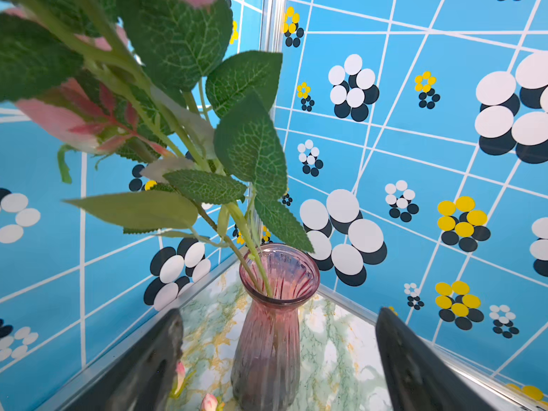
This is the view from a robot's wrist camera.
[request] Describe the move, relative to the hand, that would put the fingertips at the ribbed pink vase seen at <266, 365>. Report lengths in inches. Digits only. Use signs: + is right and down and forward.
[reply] [-0.4, +10.0, +4.7]
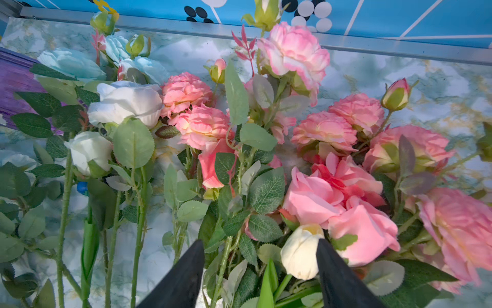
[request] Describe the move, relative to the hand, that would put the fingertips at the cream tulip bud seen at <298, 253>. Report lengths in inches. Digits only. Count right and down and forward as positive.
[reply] [+1.4, +1.9, +1.2]
